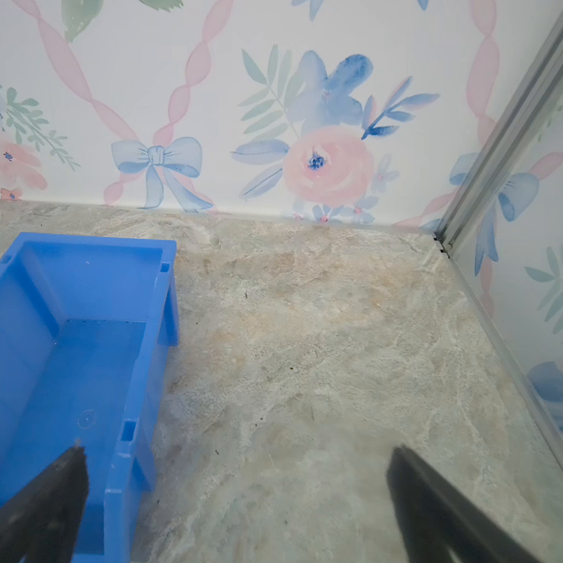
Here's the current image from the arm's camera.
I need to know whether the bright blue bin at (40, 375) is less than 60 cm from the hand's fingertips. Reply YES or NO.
YES
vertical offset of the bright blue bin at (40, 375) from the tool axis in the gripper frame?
14.2 cm down
